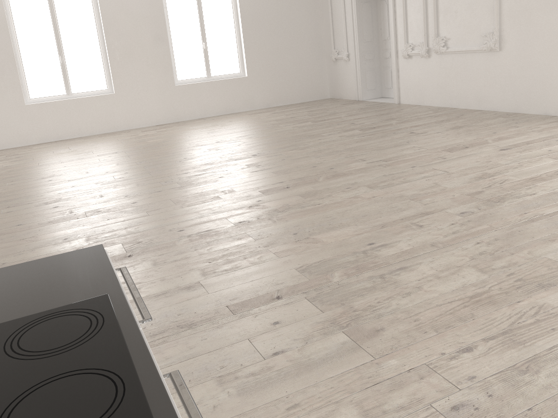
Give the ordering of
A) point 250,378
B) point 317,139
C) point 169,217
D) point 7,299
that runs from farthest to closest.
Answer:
point 317,139
point 169,217
point 250,378
point 7,299

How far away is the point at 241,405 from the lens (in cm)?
222

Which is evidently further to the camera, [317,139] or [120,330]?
[317,139]

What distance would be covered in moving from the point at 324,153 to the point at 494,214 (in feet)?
10.2

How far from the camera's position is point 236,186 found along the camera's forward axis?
5.67 m

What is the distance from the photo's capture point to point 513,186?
464 cm

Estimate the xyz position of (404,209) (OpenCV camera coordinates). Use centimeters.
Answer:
(106, 0, 437)

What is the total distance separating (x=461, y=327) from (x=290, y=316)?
879mm

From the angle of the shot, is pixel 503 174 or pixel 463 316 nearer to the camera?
pixel 463 316

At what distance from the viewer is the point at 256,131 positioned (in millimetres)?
9307

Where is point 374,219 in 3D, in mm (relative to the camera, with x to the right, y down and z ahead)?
(775, 81, 4218)

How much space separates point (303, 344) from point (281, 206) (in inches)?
90.1

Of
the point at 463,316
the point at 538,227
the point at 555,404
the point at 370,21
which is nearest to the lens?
the point at 555,404

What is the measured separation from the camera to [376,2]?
11704 mm

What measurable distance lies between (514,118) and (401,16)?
3650 mm

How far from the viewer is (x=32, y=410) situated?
87 centimetres

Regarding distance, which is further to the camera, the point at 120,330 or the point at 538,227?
the point at 538,227

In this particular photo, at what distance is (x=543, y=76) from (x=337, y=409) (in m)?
7.29

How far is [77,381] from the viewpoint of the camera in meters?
0.94

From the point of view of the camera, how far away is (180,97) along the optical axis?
11.8 m

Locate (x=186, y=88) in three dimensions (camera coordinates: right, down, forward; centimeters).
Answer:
(-214, -276, 1178)

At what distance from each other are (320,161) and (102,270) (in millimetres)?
5167

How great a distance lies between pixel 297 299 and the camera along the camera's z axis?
3.05 metres
